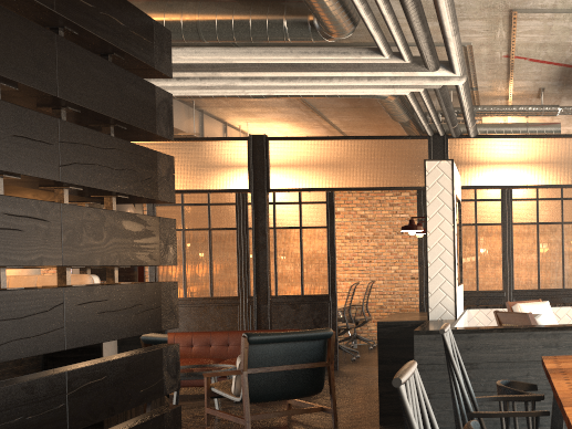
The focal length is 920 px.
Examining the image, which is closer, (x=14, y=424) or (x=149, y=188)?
(x=14, y=424)

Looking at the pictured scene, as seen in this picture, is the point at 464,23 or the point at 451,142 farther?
the point at 451,142

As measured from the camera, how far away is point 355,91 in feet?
26.0

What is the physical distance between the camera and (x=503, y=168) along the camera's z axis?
33.7 ft

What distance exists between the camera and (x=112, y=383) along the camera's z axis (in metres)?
5.20

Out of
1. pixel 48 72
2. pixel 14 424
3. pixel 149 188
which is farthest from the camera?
pixel 149 188

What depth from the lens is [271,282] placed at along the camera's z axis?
1185 cm

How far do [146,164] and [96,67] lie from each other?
75 centimetres

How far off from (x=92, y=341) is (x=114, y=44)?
1.57m

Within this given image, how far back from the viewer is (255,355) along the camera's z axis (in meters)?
7.31

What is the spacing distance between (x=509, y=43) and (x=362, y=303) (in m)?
7.27

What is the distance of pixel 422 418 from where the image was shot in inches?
88.0

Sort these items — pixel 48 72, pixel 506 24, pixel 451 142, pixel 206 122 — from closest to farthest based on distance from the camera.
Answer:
1. pixel 48 72
2. pixel 506 24
3. pixel 451 142
4. pixel 206 122

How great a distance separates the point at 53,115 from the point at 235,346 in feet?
17.4

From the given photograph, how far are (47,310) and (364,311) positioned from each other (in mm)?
11020

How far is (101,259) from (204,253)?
691 cm

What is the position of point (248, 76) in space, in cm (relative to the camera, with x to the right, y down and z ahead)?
(-25, -106, 768)

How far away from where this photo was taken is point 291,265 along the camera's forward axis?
38.7 ft

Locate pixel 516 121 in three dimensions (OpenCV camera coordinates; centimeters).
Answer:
(284, -123, 1163)

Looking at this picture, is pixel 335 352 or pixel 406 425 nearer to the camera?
pixel 406 425

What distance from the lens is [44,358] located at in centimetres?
466

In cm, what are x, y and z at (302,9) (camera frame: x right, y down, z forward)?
(12, -132, 630)

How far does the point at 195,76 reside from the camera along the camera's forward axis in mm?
7767
